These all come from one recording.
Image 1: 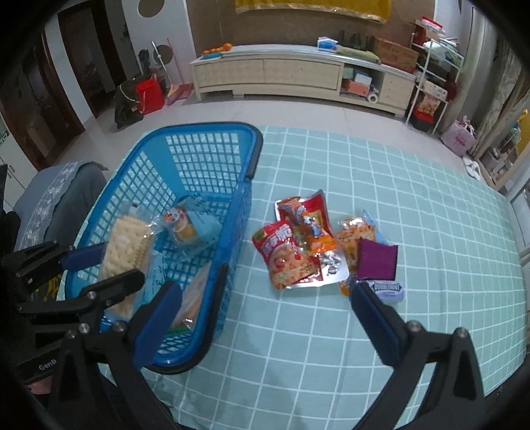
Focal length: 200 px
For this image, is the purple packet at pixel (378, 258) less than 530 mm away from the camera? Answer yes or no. Yes
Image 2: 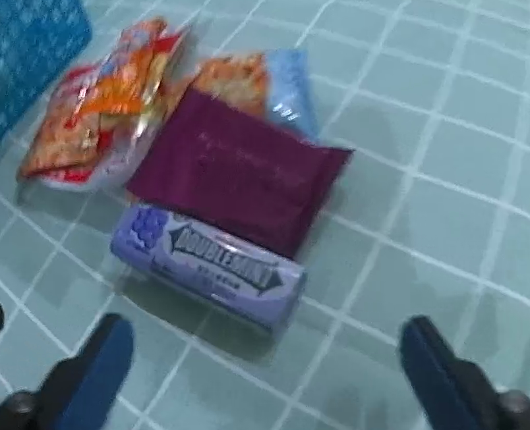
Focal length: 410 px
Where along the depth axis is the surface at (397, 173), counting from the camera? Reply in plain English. From where the picture was taken, the surface at (397, 173) is about 163 mm away.
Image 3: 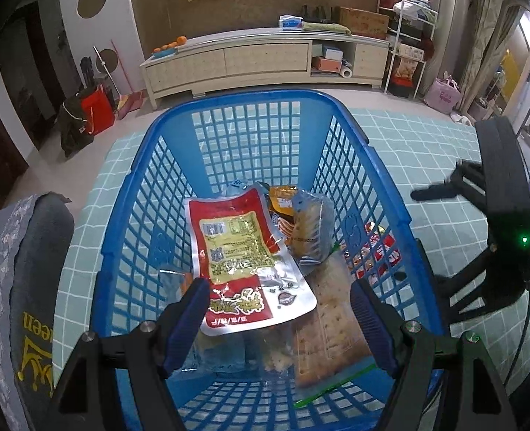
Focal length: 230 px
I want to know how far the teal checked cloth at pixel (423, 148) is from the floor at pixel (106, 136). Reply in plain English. A string stretched from the teal checked cloth at pixel (423, 148) to the floor at pixel (106, 136) would measure 1827 mm.
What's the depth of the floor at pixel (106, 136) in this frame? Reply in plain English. The floor at pixel (106, 136) appears at a camera distance of 1308 mm.
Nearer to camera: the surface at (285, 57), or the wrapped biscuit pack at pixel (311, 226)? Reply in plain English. Between the surface at (285, 57) and the wrapped biscuit pack at pixel (311, 226), the lens is nearest to the wrapped biscuit pack at pixel (311, 226).
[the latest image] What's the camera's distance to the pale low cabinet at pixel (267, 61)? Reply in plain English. The pale low cabinet at pixel (267, 61) has a depth from the camera of 1199 mm.
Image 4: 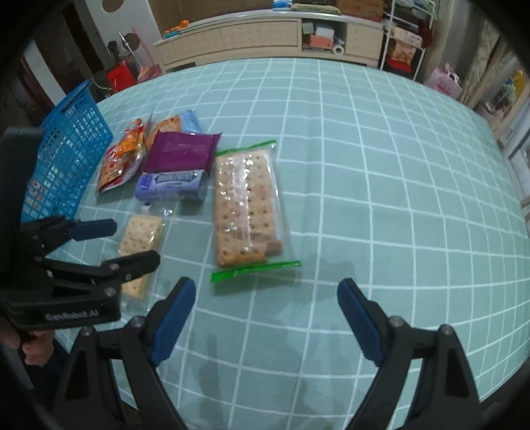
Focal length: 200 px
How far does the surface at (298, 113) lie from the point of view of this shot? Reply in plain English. In camera coordinates, the surface at (298, 113) has a depth of 213 mm.
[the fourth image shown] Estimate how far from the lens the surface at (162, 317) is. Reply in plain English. The z-distance from the camera to the surface at (162, 317) is 70 mm.
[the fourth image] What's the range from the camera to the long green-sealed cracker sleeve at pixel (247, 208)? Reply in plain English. The long green-sealed cracker sleeve at pixel (247, 208) sits 159 mm from the camera.
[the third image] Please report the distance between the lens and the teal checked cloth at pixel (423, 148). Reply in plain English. The depth of the teal checked cloth at pixel (423, 148) is 312 mm.
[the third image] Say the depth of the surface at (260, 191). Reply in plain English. The depth of the surface at (260, 191) is 223 mm.
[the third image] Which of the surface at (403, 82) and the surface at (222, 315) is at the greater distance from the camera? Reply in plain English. Depth comparison of the surface at (403, 82) and the surface at (222, 315): the farther is the surface at (403, 82).
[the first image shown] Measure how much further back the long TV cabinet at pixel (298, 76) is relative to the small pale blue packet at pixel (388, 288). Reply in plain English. The distance from the camera to the long TV cabinet at pixel (298, 76) exceeds that to the small pale blue packet at pixel (388, 288) by 878 mm.
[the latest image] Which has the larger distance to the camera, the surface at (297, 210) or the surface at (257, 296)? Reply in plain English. Of the surface at (297, 210) and the surface at (257, 296), the more distant from the viewpoint is the surface at (297, 210).
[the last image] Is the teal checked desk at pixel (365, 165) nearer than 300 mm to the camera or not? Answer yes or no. Yes
